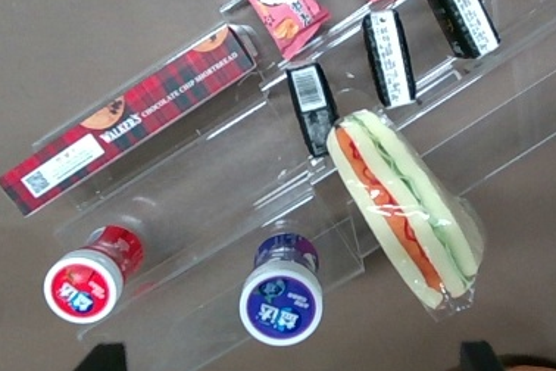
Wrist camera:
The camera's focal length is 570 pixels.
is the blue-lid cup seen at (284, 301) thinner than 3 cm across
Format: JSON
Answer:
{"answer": false}
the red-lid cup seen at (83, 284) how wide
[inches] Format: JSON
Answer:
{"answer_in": 2.0}
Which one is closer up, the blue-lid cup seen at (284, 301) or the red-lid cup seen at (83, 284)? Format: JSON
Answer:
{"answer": "blue-lid cup"}
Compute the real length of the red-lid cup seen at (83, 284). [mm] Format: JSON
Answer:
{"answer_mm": 92}
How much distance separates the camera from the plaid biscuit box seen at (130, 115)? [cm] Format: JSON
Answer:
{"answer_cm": 46.3}
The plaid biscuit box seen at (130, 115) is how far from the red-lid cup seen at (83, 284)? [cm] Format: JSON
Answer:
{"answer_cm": 13.7}
